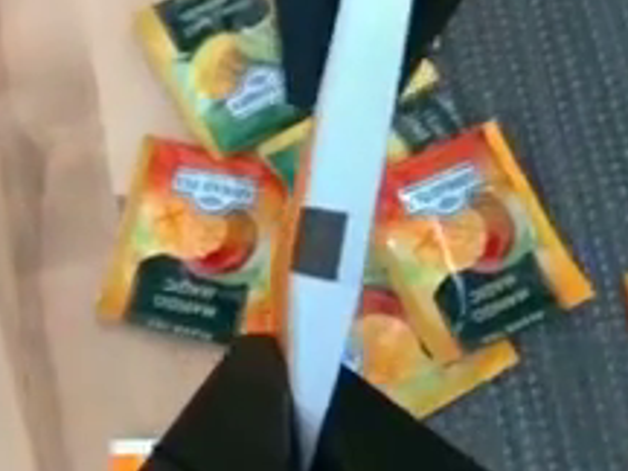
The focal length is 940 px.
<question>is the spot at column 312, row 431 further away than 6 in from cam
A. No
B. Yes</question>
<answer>A</answer>
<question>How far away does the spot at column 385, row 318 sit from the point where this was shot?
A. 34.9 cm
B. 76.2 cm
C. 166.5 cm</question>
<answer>A</answer>
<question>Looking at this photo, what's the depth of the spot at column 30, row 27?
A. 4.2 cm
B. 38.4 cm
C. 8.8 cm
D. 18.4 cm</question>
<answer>B</answer>
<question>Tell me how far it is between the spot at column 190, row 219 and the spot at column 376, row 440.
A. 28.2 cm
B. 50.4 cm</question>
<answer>A</answer>
